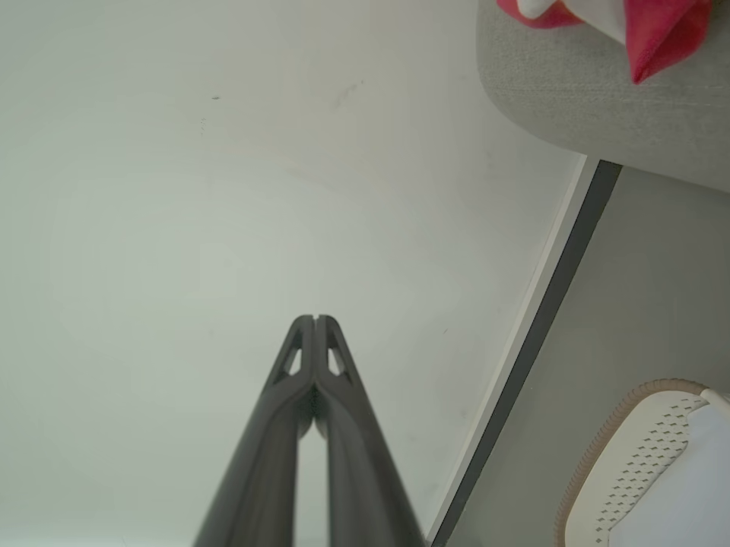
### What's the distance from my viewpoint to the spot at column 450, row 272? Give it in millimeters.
Looks like 621 mm.

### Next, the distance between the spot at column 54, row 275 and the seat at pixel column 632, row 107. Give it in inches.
Roughly 27.3 in in a straight line.

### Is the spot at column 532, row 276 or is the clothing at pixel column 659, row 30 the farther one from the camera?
The spot at column 532, row 276.

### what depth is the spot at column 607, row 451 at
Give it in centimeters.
About 39.9 cm.

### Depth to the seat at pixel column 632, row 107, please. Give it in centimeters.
It's about 22.2 cm away.

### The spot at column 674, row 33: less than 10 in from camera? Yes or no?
yes

